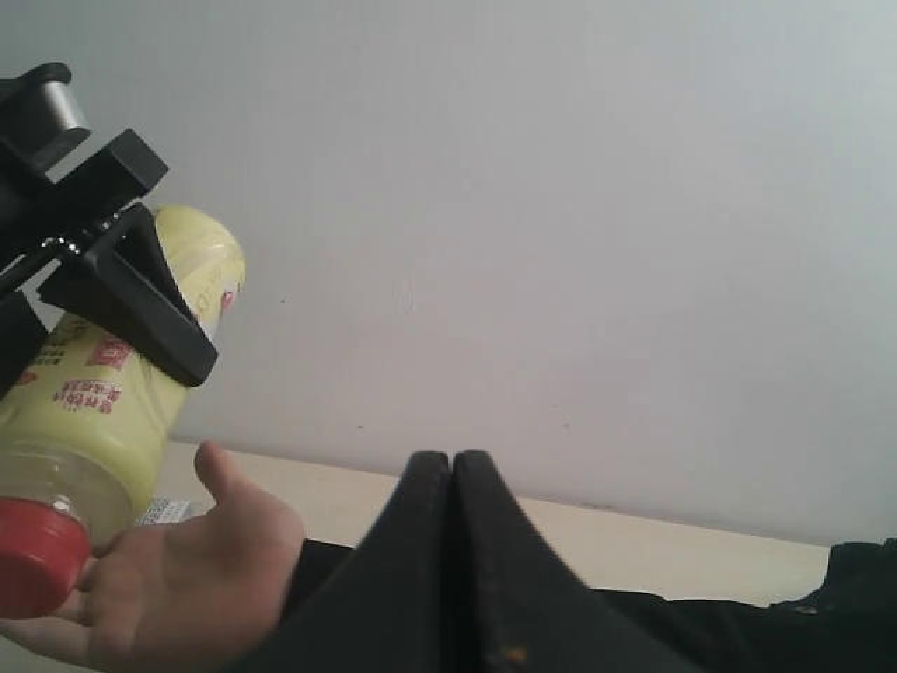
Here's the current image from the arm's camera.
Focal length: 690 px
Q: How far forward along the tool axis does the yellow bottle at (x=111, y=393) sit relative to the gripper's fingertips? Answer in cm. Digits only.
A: 11.6
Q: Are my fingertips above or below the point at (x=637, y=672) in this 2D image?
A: above
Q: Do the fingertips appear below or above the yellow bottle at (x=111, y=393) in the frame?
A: below
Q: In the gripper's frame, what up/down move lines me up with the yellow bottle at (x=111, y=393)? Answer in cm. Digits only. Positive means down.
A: 4.0
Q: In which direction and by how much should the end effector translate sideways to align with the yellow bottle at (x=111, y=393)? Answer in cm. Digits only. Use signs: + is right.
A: -11.4
